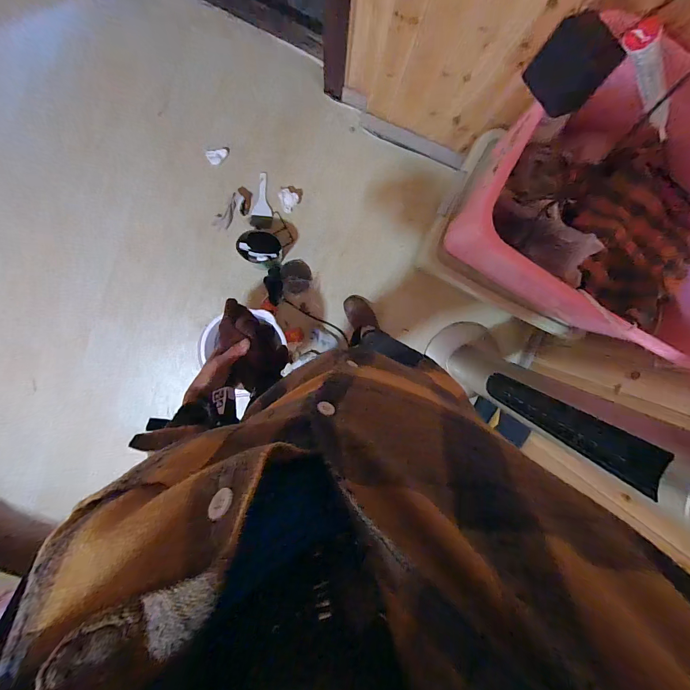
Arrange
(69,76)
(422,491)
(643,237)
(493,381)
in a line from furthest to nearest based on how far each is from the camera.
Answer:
(69,76), (493,381), (643,237), (422,491)

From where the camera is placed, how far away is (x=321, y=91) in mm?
1188

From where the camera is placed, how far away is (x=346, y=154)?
1.23m

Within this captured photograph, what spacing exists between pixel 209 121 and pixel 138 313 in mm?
753

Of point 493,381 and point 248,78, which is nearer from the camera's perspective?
point 493,381

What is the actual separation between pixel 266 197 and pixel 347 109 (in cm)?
42.2

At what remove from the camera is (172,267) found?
1282 mm

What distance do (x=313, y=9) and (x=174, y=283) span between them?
47.32 inches

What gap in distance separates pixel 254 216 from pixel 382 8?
0.71 meters

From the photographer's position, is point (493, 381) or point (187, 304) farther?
point (187, 304)

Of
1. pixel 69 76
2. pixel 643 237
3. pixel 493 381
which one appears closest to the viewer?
pixel 643 237

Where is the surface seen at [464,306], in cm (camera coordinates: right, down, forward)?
(49.6, -15.8, 138.6)

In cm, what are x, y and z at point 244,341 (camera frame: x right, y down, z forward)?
(-16.2, -0.6, 53.7)

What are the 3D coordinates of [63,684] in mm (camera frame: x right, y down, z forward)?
(-80, 96, 95)

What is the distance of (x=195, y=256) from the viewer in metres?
1.28

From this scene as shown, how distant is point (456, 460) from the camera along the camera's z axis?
0.17m

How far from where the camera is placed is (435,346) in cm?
135.9

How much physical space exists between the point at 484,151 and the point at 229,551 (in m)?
1.06

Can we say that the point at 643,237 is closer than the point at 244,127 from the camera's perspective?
Yes

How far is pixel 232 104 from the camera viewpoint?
119.2cm

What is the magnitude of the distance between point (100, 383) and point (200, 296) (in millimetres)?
514

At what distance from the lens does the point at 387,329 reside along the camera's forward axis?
1316mm

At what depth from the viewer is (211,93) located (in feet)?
3.86
